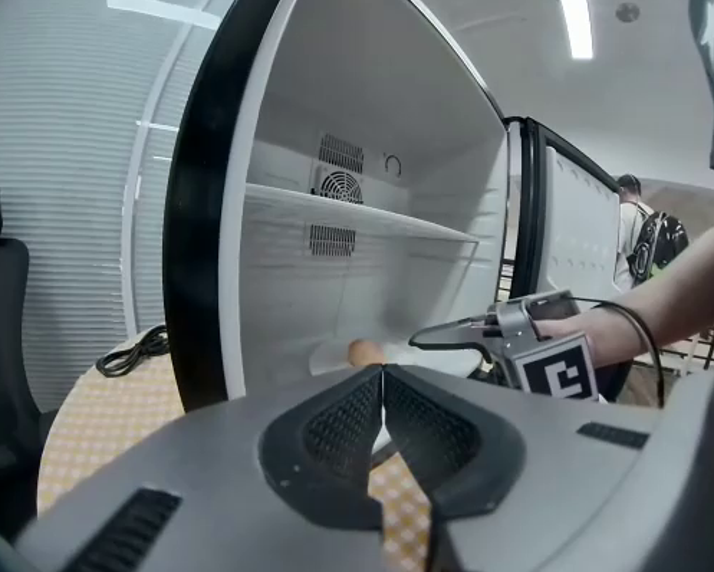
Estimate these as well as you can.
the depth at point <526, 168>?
about 0.260 meters
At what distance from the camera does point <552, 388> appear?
about 0.113 meters
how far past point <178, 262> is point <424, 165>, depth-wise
about 0.328 meters
